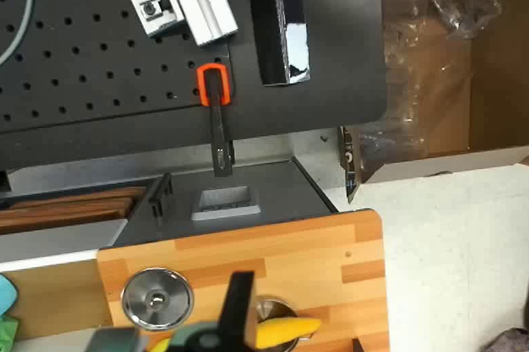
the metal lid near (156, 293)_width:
9.7 cm
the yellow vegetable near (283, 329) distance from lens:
69.1 cm
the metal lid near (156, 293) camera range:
69.5 cm
